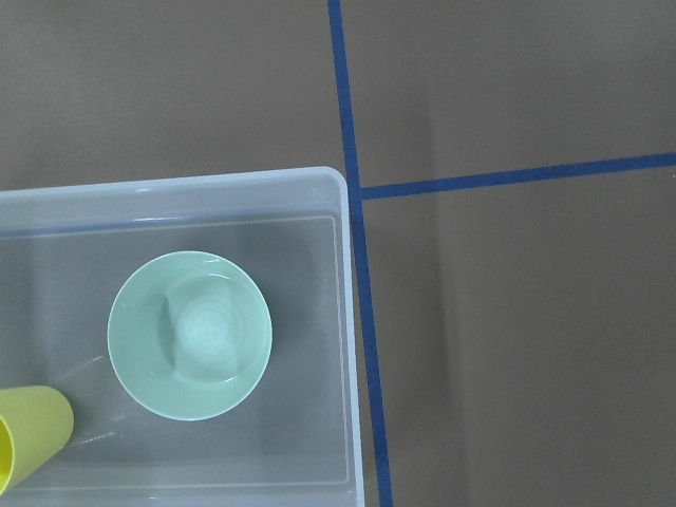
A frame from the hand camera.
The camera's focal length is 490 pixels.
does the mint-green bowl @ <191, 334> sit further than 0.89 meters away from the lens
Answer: no
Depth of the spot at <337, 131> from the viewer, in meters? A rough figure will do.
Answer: 0.39 meters
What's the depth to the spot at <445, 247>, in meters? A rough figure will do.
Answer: 0.38 meters
